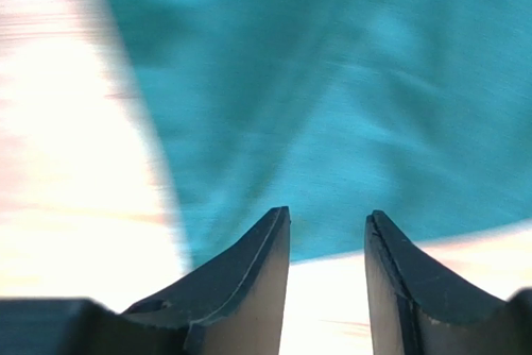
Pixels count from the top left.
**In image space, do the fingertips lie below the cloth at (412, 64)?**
yes

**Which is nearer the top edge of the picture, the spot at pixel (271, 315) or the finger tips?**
the finger tips

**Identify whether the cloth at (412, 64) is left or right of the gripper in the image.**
right

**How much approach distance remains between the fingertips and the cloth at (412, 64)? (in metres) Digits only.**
0.078

